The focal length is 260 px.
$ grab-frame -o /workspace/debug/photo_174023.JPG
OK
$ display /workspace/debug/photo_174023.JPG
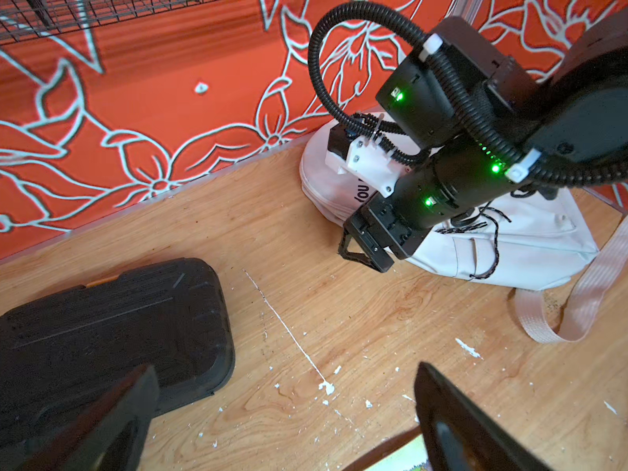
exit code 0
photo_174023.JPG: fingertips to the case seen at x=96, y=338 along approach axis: 13.0 cm
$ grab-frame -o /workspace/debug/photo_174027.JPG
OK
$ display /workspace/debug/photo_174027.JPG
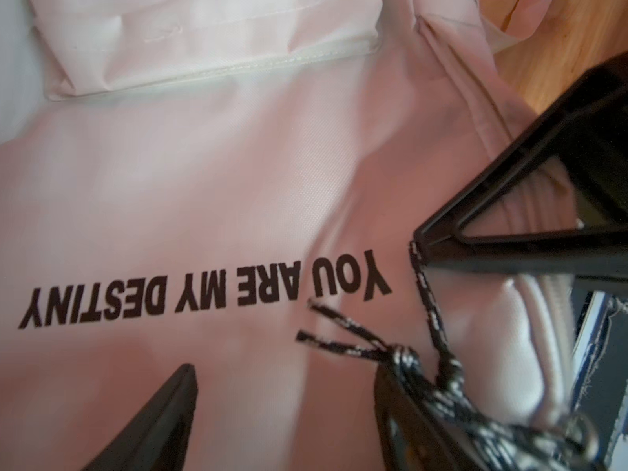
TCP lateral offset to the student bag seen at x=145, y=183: 7.1 cm to the left
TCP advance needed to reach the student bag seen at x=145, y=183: 7.4 cm
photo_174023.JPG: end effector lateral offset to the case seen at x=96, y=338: 18.5 cm to the left
